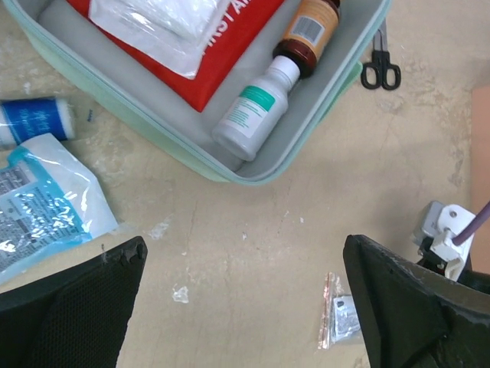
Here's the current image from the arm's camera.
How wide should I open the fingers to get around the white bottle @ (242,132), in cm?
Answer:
4.0 centimeters.
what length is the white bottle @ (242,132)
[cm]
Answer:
10.3 centimeters.
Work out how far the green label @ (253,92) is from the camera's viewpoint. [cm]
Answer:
29.1 centimeters.
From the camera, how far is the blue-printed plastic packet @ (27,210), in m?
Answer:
0.249 meters.
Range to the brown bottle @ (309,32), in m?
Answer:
0.306 meters.
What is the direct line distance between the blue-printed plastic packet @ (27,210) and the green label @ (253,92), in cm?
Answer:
20.3 centimeters.
